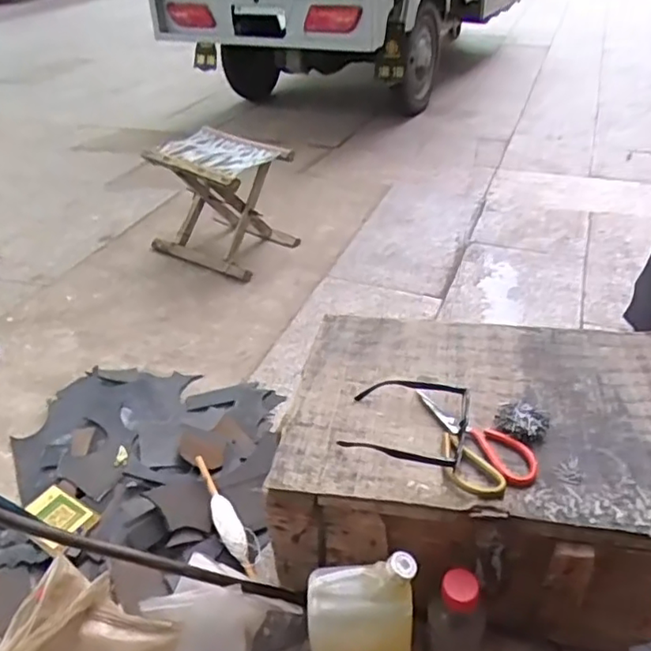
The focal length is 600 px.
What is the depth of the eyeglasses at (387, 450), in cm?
73.3
